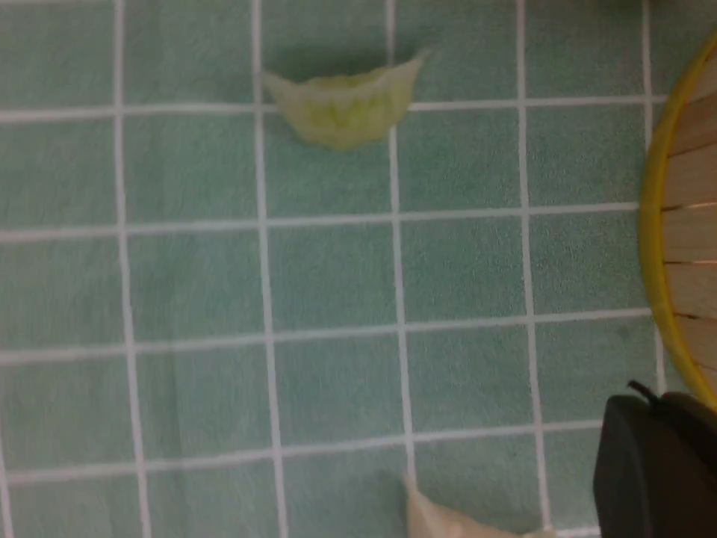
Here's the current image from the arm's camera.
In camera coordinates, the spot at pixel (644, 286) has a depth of 25 cm.
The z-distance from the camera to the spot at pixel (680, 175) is 22 cm.
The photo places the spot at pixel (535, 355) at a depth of 25 cm.
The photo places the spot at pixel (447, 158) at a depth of 25 cm.
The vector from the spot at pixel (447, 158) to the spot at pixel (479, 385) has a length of 9 cm.
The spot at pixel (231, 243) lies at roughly 25 cm from the camera.
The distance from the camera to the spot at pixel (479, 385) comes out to 25 cm.
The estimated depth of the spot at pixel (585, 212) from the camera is 25 cm.
